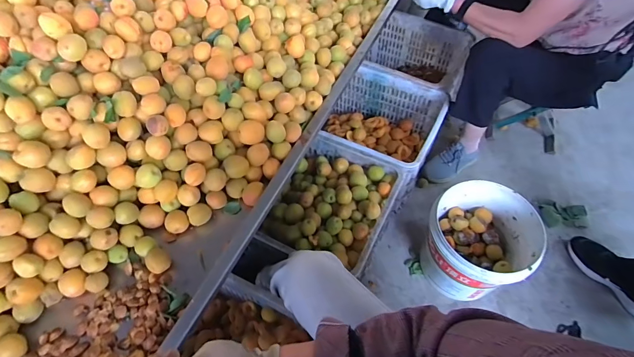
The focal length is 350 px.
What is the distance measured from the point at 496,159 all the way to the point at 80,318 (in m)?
1.226

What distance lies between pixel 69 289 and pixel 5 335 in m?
0.101

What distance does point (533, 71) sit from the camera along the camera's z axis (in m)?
0.912

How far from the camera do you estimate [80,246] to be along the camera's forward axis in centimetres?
63.7

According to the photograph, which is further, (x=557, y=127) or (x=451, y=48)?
(x=451, y=48)

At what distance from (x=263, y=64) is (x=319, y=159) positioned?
318 mm

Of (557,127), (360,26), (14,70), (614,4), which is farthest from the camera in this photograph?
(557,127)

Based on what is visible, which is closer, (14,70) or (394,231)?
(14,70)

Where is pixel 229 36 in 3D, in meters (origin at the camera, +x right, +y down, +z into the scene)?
(-0.200, -0.322, 0.788)

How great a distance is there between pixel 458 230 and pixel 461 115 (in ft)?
1.158

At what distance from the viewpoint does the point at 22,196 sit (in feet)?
1.936

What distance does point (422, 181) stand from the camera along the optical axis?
3.782 ft

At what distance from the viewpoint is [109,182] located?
25.49 inches

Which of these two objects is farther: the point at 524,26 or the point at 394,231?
the point at 394,231

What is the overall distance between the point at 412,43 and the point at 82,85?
117.5 centimetres

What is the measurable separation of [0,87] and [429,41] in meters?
1.289

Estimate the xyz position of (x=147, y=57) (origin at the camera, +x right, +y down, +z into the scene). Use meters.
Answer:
(-0.328, -0.235, 0.672)

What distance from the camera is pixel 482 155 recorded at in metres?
1.184

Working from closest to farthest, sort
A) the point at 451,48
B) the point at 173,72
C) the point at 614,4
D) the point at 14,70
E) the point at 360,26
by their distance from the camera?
the point at 14,70 → the point at 173,72 → the point at 614,4 → the point at 360,26 → the point at 451,48

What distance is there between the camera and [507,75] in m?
0.942

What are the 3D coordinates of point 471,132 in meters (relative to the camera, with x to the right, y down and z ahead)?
(0.503, -0.149, 1.125)

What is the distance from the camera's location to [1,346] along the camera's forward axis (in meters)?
0.542

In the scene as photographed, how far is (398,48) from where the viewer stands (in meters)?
1.450
